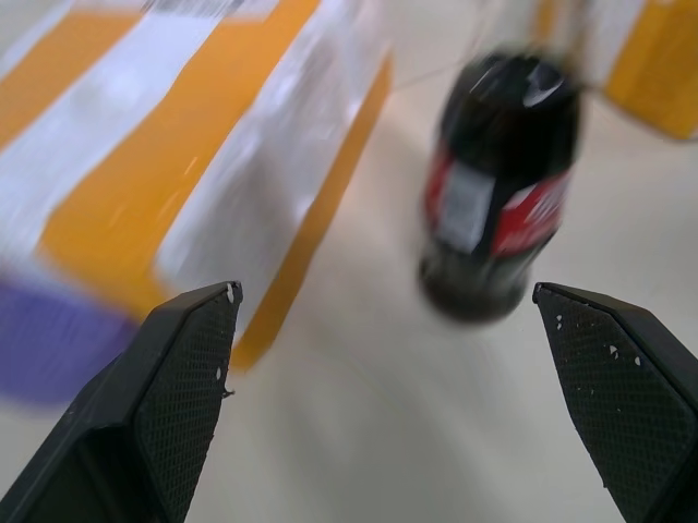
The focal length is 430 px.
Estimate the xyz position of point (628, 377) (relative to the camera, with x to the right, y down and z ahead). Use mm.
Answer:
(46, 19, 69)

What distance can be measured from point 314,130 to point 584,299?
16.3 cm

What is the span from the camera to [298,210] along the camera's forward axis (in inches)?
8.54

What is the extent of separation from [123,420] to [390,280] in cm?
17.8

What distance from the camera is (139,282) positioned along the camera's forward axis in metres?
0.144

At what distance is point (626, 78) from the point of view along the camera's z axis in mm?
272

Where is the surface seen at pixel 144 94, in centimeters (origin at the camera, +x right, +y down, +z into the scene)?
(-9.0, -7.5, 18.9)

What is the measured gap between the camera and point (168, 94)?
18.7 centimetres

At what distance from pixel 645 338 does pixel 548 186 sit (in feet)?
0.251

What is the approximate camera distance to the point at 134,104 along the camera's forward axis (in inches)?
7.34

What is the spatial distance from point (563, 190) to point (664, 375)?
0.092 m

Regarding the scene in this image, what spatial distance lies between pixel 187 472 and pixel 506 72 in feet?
0.438

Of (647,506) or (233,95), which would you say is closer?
(647,506)

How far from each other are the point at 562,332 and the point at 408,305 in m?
0.126

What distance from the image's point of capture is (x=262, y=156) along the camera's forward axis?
177mm

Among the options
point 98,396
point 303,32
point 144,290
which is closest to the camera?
point 98,396

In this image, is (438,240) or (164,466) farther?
(438,240)

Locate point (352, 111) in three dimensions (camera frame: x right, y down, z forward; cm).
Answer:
(0.3, -8.9, 25.2)

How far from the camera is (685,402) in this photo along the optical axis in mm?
58

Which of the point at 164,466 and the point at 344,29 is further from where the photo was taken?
the point at 344,29

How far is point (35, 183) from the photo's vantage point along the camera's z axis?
0.547 feet

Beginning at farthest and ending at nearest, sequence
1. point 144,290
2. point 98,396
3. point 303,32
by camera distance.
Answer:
1. point 303,32
2. point 144,290
3. point 98,396

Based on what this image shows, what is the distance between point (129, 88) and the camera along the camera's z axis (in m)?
0.193
